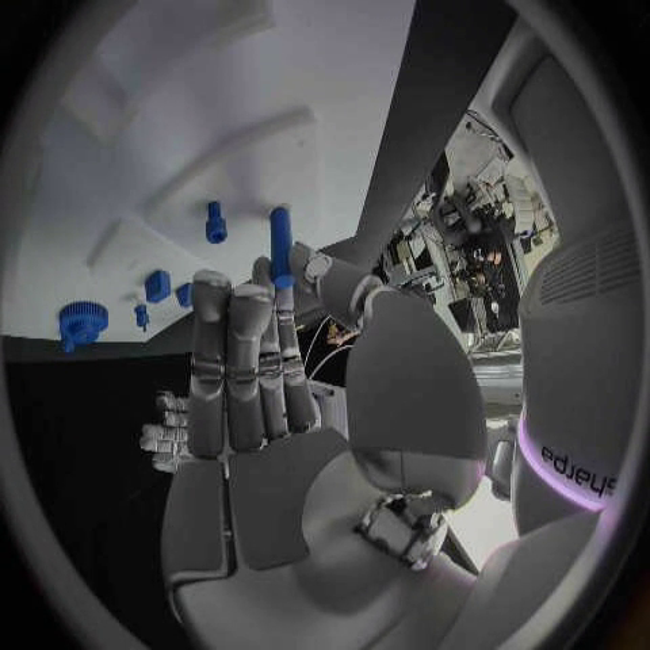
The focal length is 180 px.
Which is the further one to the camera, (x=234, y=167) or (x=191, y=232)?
(x=191, y=232)

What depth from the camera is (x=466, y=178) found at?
4.636 feet

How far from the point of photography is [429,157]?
4.86 inches

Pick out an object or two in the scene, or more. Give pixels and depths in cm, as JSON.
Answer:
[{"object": "slim blue pin", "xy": [280, 247], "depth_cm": 11.8}]

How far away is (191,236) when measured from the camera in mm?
109

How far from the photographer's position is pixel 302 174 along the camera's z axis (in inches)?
4.24

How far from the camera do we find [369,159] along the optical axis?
4.44 inches

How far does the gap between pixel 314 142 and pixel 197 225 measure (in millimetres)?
90

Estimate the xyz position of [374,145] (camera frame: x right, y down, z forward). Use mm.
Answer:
(39, -101, 102)

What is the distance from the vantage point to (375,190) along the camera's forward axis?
0.512 ft

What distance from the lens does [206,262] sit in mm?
147

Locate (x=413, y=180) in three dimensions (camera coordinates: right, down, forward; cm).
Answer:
(9.8, -12.0, 15.3)

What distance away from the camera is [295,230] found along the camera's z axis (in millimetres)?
168

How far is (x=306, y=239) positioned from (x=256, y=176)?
102 mm

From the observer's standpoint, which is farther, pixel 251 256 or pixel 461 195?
pixel 461 195

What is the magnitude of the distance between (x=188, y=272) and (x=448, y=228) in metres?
2.471

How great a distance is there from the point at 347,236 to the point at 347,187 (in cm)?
8.9
